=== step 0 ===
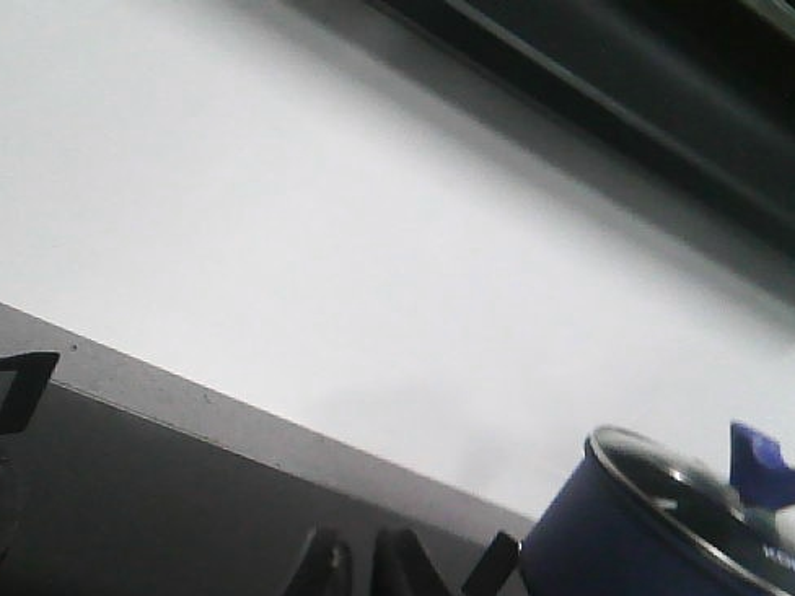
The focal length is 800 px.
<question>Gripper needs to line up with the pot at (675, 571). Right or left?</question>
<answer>Right</answer>
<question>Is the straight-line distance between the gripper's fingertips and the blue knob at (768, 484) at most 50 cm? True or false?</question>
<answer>True</answer>
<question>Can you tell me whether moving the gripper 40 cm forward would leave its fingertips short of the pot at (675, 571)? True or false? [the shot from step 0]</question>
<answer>False</answer>
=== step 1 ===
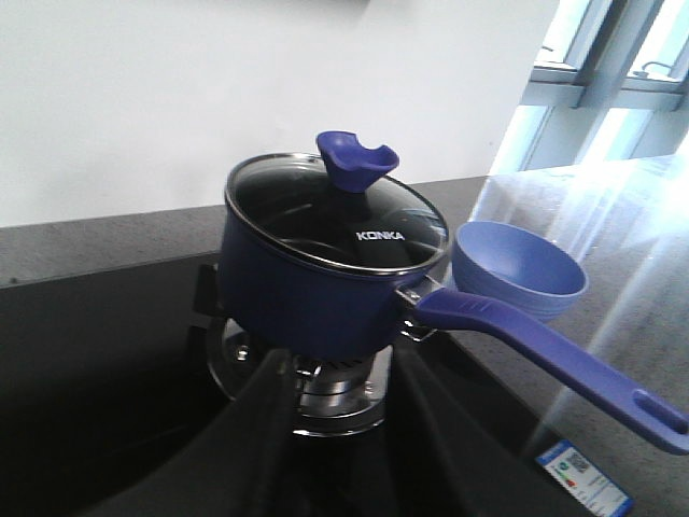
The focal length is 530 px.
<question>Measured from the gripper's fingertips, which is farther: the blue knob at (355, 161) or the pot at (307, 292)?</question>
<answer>The blue knob</answer>
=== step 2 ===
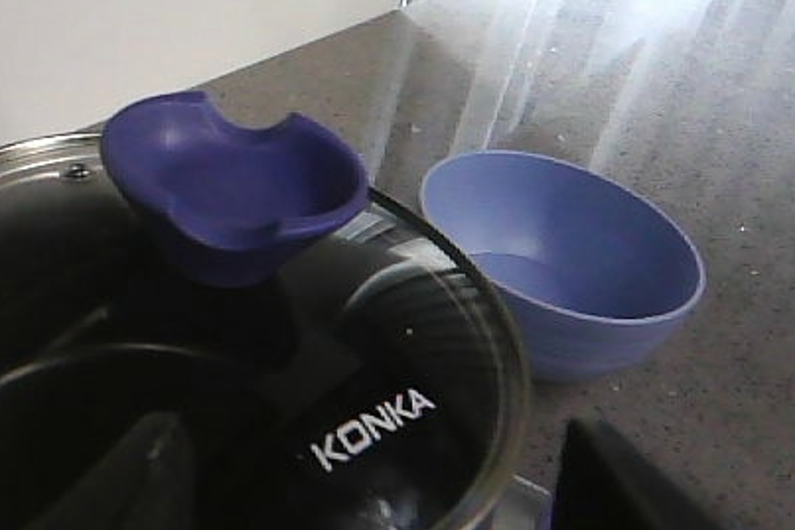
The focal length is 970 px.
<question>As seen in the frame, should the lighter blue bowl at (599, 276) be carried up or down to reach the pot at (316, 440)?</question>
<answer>Down</answer>
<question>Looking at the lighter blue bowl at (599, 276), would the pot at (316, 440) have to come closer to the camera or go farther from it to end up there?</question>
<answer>Farther</answer>
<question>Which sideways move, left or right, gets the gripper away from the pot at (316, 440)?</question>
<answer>Right</answer>
